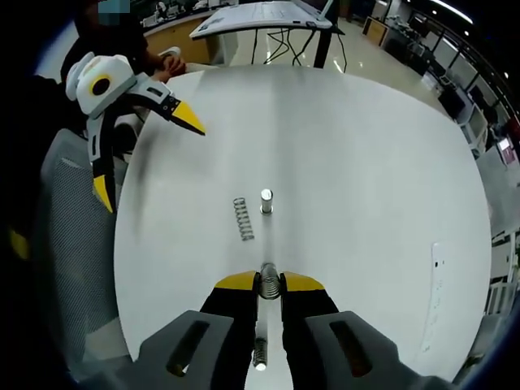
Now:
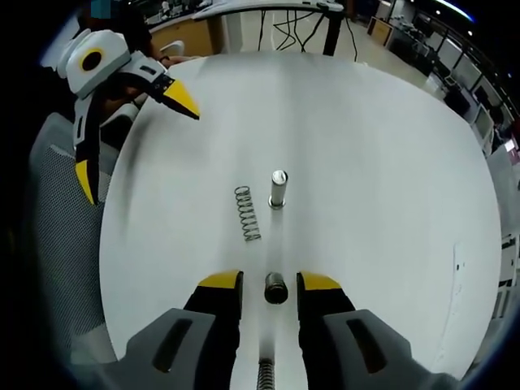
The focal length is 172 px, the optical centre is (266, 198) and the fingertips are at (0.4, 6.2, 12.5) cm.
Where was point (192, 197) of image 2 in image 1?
[198, 205]
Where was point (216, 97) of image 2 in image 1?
[215, 113]
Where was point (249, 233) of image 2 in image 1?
[245, 234]
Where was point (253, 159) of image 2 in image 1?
[247, 173]
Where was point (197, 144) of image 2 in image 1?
[200, 157]
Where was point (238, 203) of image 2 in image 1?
[236, 211]
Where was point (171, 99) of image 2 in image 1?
[179, 119]
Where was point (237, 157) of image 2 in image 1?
[234, 171]
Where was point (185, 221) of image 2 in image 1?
[193, 226]
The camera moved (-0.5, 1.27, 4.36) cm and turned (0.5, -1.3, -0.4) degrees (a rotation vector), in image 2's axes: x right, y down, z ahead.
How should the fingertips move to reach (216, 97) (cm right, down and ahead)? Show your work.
Match in image 1: (215, 113)
Lens distortion: too large to triangulate
Estimated depth ≈ 23.3 cm
Right of the camera ≈ -8.0 cm
Down from the camera ≈ -16.3 cm
Offset = (right, down, depth) - fingertips = (-8.0, -16.3, 23.3) - (0.4, 6.2, 12.5) = (-8.4, -22.5, 10.8) cm
If I closed now, would that point be between the fingertips? no
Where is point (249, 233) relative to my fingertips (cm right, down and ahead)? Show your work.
Match in image 1: (245, 234)
Lens distortion: small
Without the rotation = (245, 234) rotated by (-0.5, 1.3, 0.4) degrees = (249, 235)
Disparity in y = 235 - 233 = 2 px, too small to triangulate
Estimated depth ≈ 16.7 cm
Right of the camera = (x - centre x) · depth / focal length = (249 - 266) · 16.7 / 172 = -1.7 cm
Down from the camera = (y - centre y) · depth / focal length = (233 - 198) · 16.7 / 172 = 3.4 cm
Offset = (right, down, depth) - fingertips = (-1.7, 3.4, 16.7) - (0.4, 6.2, 12.5) = (-2.1, -2.8, 4.2) cm
If I closed now, would that point be between the fingertips? no
